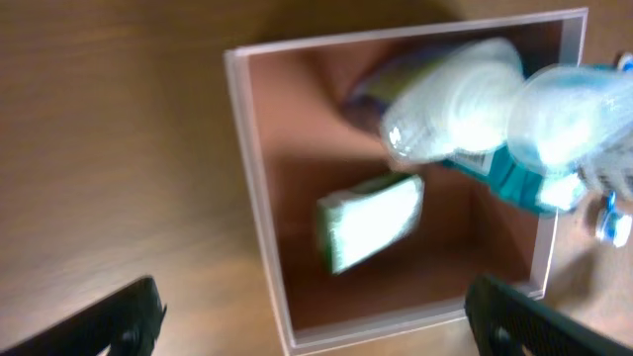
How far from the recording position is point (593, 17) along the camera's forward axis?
27.4 centimetres

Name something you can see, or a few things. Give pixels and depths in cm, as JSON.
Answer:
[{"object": "bottles", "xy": [465, 109], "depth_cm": 13.7}, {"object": "packet", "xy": [371, 220], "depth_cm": 26.4}]

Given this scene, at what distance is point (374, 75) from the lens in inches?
10.08

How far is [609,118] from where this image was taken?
10.9 cm

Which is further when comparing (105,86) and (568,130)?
(105,86)

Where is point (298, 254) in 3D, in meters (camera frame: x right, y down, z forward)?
(-0.018, 0.069, 0.294)

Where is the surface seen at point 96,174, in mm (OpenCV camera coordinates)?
(-173, -3, 248)

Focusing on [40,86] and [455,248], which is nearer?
[40,86]

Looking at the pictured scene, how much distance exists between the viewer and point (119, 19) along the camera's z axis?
0.219 meters

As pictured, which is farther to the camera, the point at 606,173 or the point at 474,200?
the point at 474,200

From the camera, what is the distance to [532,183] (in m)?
0.160

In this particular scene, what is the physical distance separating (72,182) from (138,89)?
9.1 cm

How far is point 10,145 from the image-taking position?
0.761 feet

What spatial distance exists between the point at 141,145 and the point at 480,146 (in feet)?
0.766

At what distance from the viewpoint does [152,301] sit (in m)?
0.092

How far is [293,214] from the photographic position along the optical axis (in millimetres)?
282

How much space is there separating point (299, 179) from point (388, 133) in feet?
0.381

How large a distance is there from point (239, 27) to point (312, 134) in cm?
9.6
